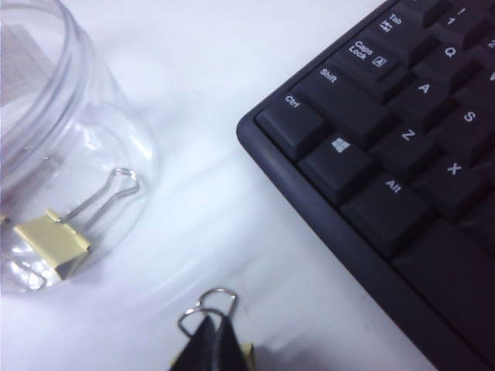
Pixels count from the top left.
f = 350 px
I'm aiming for the yellow clip at <56, 241>: left or right from here?
left
In gripper-forward terms, how far away is the yellow clip at <56, 241> from the tips in centimetres? Number only.
4.6
